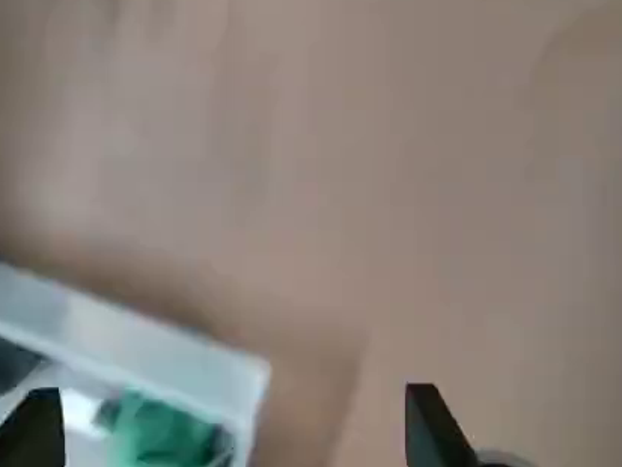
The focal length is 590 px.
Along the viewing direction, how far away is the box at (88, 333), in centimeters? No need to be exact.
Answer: 45 cm
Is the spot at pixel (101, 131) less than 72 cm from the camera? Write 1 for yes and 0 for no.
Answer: 1
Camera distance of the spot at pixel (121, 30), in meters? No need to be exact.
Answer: 0.42 m
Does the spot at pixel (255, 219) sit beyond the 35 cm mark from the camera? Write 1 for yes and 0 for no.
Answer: 1
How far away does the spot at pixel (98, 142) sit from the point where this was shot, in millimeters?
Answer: 442 mm
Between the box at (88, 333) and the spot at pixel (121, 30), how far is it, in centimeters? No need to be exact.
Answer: 23 cm
